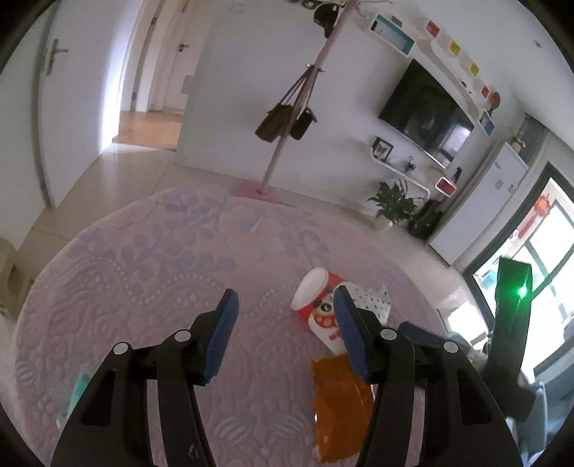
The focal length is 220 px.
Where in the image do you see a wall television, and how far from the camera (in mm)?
(427,111), 1350 mm

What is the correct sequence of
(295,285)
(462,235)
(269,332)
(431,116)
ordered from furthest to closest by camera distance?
(462,235) > (431,116) > (295,285) > (269,332)

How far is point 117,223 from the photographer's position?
201 mm

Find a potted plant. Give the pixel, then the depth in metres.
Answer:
(391, 208), 1.844 metres

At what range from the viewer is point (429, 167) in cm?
183.3

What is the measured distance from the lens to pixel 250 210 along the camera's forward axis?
0.992ft

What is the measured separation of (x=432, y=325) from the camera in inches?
11.14

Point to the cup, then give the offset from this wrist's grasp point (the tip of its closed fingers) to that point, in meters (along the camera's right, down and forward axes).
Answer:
(318, 305), offset (0.029, 0.027, 0.062)

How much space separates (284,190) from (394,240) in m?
1.22

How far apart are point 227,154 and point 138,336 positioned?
62.91 inches

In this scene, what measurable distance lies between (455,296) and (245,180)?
2.47 m

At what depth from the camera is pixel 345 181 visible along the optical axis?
1865 mm

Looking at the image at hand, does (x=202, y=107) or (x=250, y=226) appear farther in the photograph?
(x=202, y=107)

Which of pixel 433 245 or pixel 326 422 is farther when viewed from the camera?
pixel 433 245

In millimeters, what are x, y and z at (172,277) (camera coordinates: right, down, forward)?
(-112, 38, 194)

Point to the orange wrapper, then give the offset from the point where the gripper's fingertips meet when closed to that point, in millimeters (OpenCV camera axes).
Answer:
(339,406), offset (46, 110, 16)

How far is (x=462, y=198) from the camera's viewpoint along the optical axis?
6.622ft

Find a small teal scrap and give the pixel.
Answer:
(77, 390)

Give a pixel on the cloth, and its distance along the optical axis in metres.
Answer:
[144, 273], 0.182 metres

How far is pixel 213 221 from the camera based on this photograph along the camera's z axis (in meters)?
0.26

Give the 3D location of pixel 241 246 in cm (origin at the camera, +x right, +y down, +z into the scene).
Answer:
(-5.2, 1.1, 25.5)

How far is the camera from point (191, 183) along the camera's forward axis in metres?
1.44

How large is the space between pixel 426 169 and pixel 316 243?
7.140 feet
